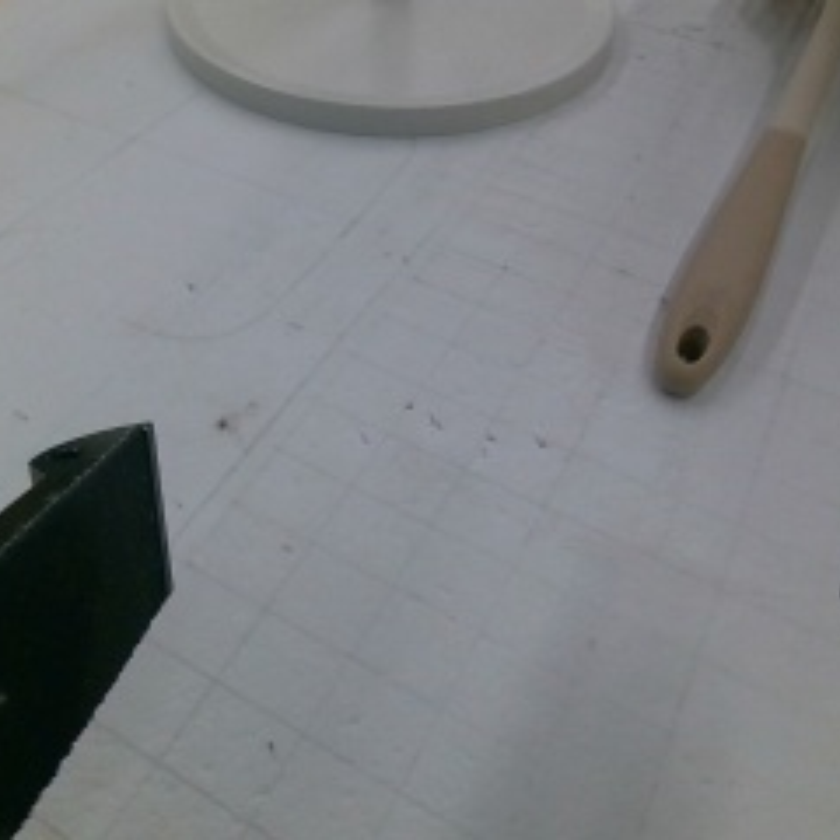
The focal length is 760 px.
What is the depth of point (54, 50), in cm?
33.4
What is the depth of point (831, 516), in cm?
20.3
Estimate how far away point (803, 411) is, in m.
0.225
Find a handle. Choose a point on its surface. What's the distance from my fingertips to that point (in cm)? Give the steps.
Where the fingertips would meet: at (496, 470), depth ~ 11.4 cm
Handle: at (743, 211), depth ~ 25.4 cm
Ahead = object depth - fingertip depth = 25.4 - 11.4 = 14.0 cm
Right of the fingertips ~ 9.5 cm
Down from the fingertips ~ -7.7 cm
Distance = sqrt(ahead**2 + right**2 + down**2) = sqrt(14.0**2 + 9.5**2 + (-7.7)**2) = 18.6 cm
